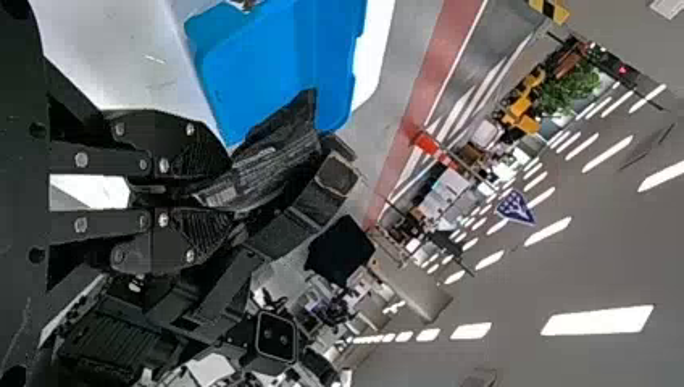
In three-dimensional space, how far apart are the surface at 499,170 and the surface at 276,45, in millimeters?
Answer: ~9439 millimeters
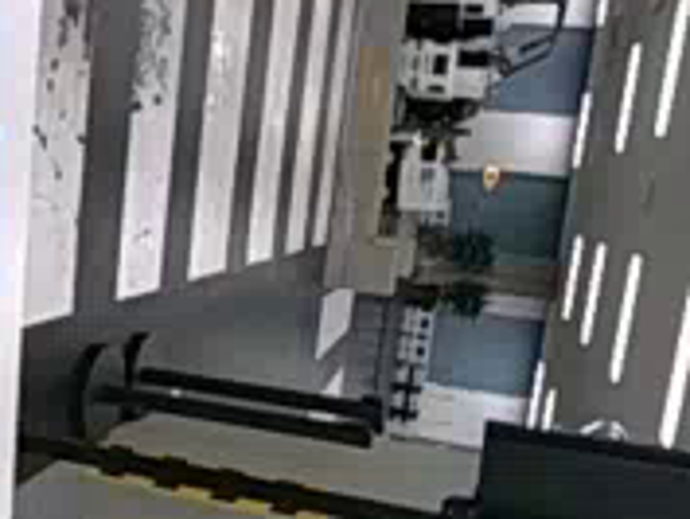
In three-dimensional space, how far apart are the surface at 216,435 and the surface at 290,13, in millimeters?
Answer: ~2550 millimeters
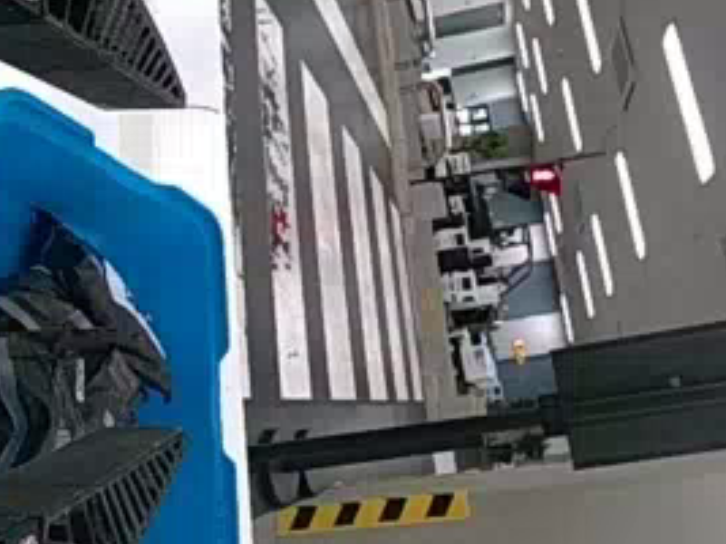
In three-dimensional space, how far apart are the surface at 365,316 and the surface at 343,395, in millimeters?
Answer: ~943 millimeters
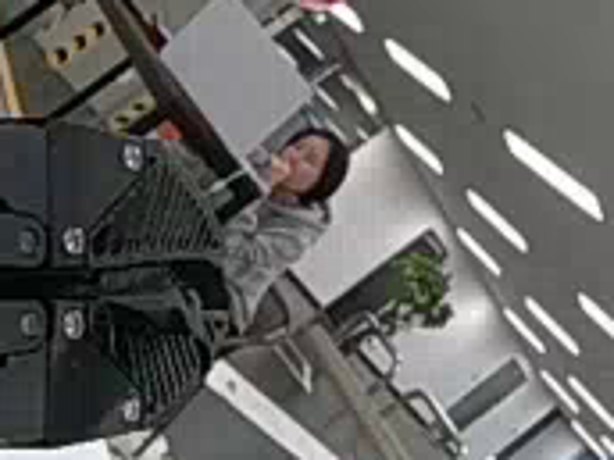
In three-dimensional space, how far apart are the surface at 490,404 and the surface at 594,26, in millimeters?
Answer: ~4808 millimeters
